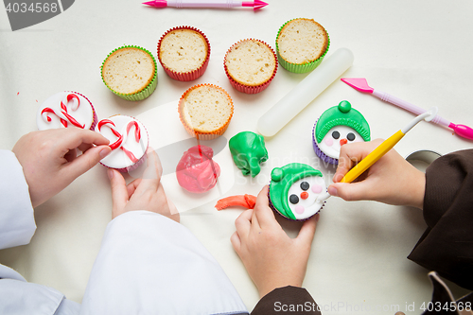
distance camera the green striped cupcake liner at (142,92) Around 0.481 meters
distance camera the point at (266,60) Around 0.494 meters
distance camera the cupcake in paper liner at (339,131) Around 0.467 meters
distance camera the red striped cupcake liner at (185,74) Around 0.489 meters
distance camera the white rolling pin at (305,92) Around 0.489 meters
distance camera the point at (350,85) Around 0.509 meters
